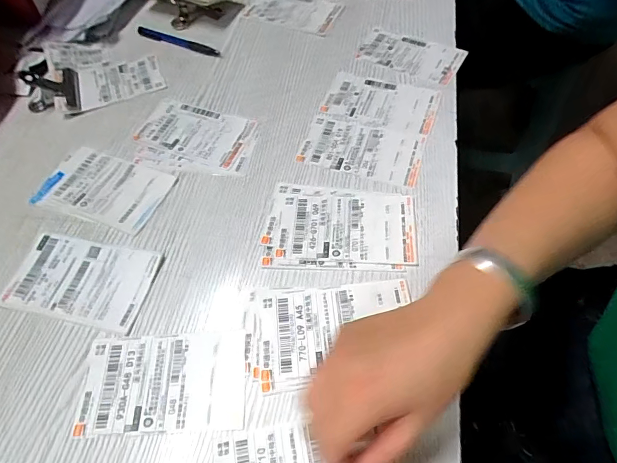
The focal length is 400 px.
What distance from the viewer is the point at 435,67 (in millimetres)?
502

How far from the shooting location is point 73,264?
377 mm

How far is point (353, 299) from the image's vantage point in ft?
1.139

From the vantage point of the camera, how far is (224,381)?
0.317 m

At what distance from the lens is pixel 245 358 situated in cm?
32.6

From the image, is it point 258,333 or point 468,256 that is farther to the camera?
point 258,333

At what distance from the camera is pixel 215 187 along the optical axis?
1.372ft

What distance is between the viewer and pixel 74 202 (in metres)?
0.414

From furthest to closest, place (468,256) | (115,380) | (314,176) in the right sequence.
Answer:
(314,176) > (115,380) > (468,256)

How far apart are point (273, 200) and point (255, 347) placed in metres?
0.148

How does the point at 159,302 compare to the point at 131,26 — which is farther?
the point at 131,26

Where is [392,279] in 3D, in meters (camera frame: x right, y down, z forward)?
(0.074, 0.042, 0.354)

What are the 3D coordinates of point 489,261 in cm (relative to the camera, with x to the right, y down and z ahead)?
(11.9, 2.0, 26.4)

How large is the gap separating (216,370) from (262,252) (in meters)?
0.110

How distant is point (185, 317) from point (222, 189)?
0.138m

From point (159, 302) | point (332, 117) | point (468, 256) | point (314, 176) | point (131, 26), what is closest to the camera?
point (468, 256)

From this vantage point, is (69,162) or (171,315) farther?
(69,162)

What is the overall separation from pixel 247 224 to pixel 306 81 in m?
0.213

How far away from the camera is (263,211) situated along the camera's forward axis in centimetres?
40.0

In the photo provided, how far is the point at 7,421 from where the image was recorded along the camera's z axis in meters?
0.310

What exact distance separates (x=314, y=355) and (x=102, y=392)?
16.9 centimetres

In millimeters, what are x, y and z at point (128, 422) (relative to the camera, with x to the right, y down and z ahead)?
(-137, 145, 306)

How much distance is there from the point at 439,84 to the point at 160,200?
1.146ft
